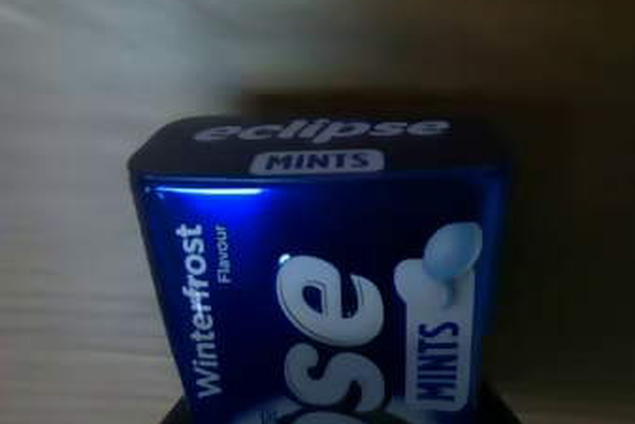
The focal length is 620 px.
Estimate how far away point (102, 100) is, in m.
0.09
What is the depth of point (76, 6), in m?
0.09
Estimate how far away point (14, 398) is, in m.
0.11
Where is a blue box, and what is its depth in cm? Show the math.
Position in the image: (321, 219)
Edge pixels: (164, 324), (485, 324)
Size in pixels = 485 - 164 = 321 px
Physical size ≈ 3.4 cm
Depth = focal length × physical size / size in pixels = 620 × 3.4 / 321 = 6.6 cm
